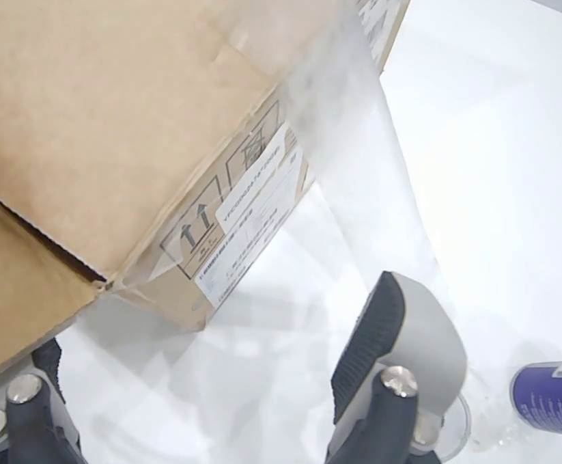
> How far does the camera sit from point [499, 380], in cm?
Its depth is about 24.1 cm.
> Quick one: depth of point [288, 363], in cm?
It's about 24.2 cm away.
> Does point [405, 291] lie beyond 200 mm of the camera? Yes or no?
no
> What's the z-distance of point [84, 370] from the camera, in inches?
It's about 9.2 in away.
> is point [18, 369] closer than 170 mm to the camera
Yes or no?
yes
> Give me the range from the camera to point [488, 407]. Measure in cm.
23.5 cm, roughly.
